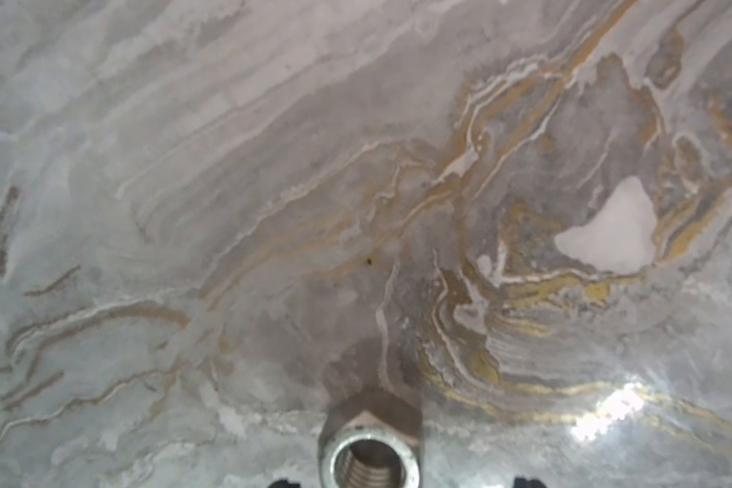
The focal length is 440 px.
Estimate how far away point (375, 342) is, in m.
0.109
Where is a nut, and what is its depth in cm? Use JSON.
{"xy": [371, 433], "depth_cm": 10.2}
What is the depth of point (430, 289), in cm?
10.5
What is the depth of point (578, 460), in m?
0.110
